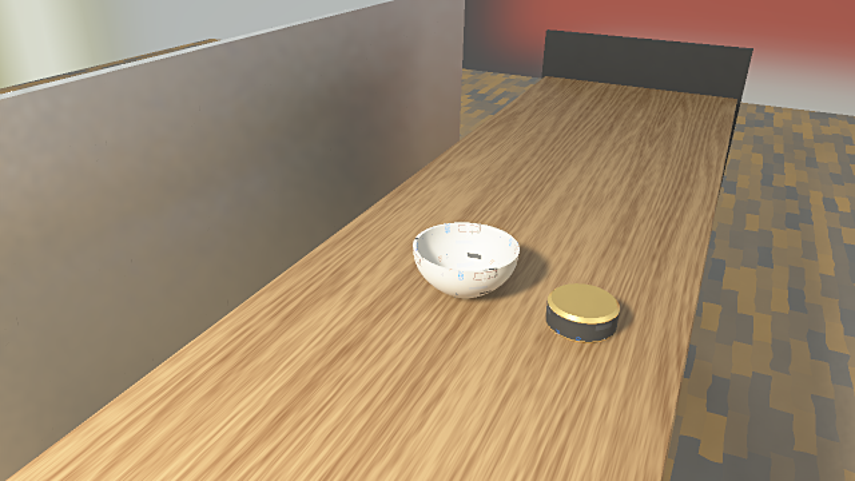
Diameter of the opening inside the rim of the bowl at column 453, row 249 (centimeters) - 13 centimeters
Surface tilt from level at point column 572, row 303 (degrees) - 0 degrees
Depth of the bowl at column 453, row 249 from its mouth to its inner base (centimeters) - 6 centimeters
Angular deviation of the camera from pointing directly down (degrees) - 63 degrees
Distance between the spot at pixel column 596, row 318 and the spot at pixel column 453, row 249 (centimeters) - 23 centimeters
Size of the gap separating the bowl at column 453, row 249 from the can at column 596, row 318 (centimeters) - 5 centimeters
